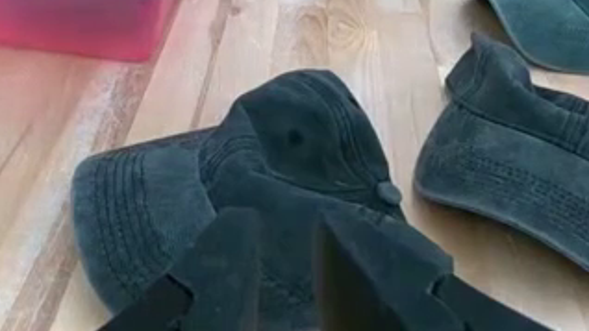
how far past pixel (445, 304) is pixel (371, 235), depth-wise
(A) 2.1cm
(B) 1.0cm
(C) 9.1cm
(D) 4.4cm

(A) 2.1cm

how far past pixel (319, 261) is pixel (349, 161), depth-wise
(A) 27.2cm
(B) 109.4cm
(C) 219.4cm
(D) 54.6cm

(A) 27.2cm

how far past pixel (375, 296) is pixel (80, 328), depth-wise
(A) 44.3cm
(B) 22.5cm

(B) 22.5cm

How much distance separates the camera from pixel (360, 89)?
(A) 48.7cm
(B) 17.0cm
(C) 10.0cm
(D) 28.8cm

(A) 48.7cm

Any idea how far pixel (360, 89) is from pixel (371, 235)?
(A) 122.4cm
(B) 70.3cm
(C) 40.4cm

(C) 40.4cm

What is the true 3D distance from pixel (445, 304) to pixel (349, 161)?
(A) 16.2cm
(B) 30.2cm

(B) 30.2cm

